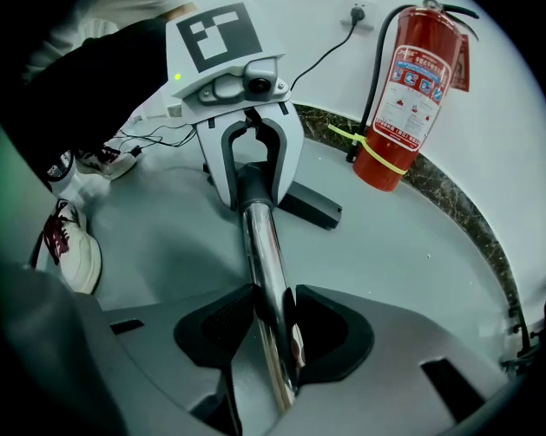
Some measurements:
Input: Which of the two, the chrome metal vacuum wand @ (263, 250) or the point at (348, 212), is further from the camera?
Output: the point at (348, 212)
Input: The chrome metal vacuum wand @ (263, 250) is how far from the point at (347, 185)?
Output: 26.0 cm
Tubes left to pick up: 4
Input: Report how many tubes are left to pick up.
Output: There are 4 tubes left to pick up.
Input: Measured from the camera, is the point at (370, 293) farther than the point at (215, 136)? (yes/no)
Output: yes
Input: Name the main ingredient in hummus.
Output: Chickpeas.
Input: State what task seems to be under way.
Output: Two grippers seem to be holding or handling a shiny metal tube together, perhaps to move it or use it on the floor.
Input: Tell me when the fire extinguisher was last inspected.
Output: I can't tell from the photo when it was last inspected.
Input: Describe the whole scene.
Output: A shiny metal tube is held between the dark-tipped jaws of a gripper in the foreground, with another white gripper carrying a black-and-white marker at its far end. A red fire extinguisher stands against a white wall on the right, near a plugged-in cable. On the left, someone in dark clothing and red-and-white shoes is partly visible on the grey floor.
